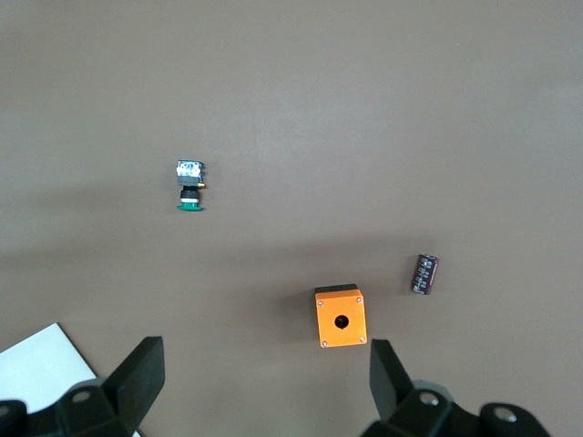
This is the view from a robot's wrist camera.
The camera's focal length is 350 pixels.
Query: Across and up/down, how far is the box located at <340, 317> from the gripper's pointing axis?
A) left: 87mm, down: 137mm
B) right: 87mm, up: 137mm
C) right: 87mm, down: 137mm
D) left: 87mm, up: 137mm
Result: C
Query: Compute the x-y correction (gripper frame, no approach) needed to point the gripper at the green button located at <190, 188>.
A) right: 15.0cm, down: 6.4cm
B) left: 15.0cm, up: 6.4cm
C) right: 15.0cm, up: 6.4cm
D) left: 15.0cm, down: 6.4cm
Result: B
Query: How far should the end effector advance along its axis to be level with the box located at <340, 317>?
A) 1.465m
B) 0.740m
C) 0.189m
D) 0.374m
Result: D
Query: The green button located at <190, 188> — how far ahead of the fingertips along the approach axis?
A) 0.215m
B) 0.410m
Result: B
